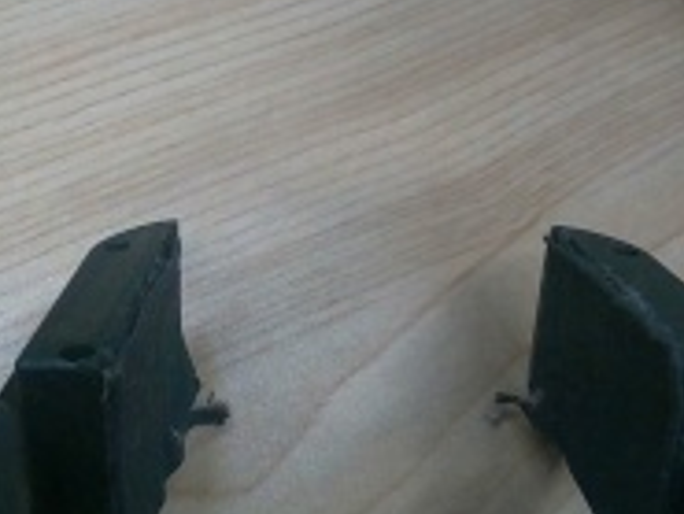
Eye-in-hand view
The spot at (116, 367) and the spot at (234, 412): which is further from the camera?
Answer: Probably the spot at (234, 412).
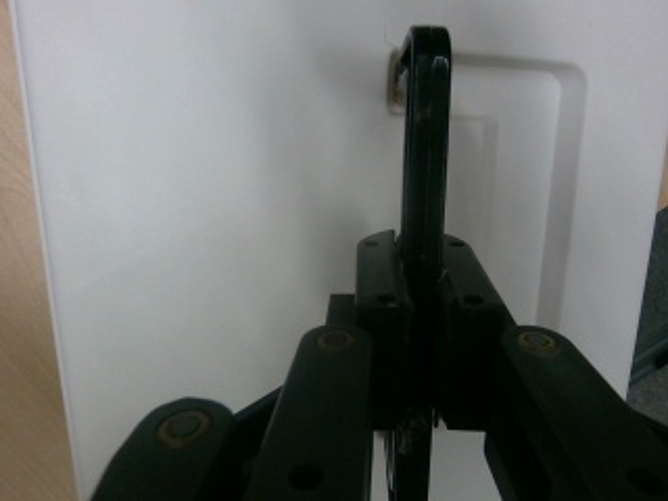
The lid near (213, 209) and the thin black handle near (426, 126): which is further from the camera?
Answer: Probably the lid.
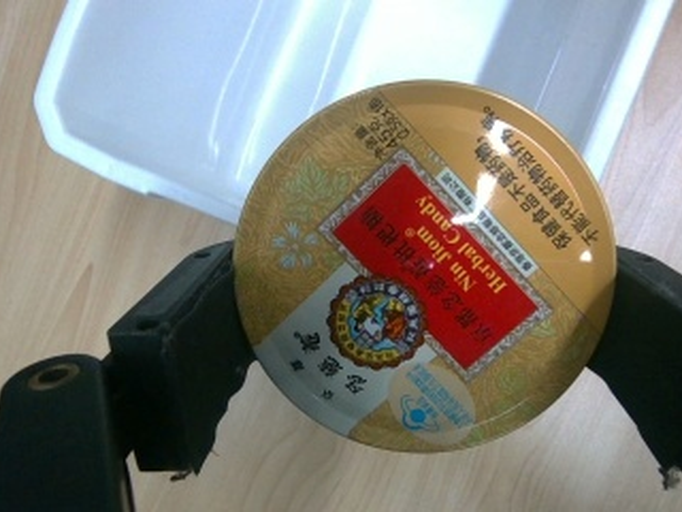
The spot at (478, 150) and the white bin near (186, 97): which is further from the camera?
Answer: Probably the white bin near (186, 97).
